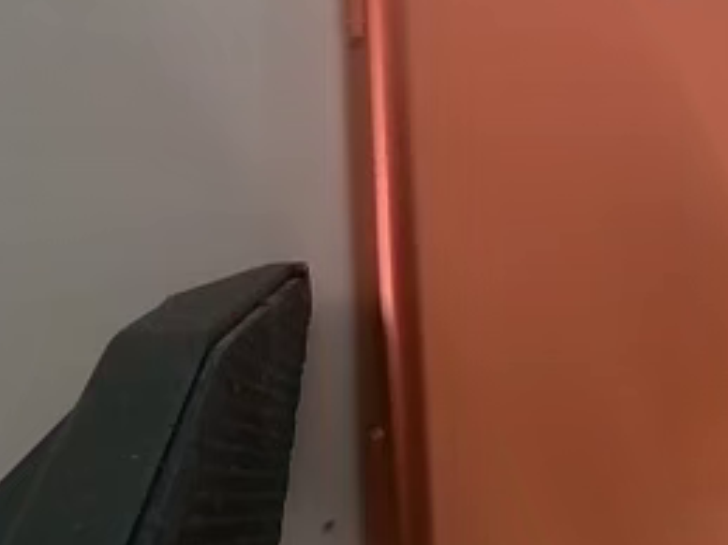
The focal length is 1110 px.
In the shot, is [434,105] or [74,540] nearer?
[74,540]

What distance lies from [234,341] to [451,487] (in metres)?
0.029

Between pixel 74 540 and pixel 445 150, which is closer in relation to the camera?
pixel 74 540

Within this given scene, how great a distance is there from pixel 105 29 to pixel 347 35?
0.025 meters

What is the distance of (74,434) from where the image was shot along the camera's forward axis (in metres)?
0.072

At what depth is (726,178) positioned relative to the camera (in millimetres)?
128

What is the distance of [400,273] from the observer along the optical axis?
10.6 centimetres

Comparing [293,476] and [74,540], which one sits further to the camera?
[293,476]

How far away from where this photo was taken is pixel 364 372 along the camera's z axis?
109 mm

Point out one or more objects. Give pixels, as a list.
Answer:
- phone (656, 369)

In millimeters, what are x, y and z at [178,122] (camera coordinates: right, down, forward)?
(-18, -15, 109)

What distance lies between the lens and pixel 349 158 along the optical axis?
11.6cm

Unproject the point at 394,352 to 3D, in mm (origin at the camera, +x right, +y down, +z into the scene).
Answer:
(3, 7, 104)

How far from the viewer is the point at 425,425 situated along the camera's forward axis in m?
0.102

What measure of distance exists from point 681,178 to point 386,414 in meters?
0.047

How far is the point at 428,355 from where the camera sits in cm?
10.4

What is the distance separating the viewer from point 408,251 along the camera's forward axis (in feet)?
0.349

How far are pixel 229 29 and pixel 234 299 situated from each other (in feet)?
0.119
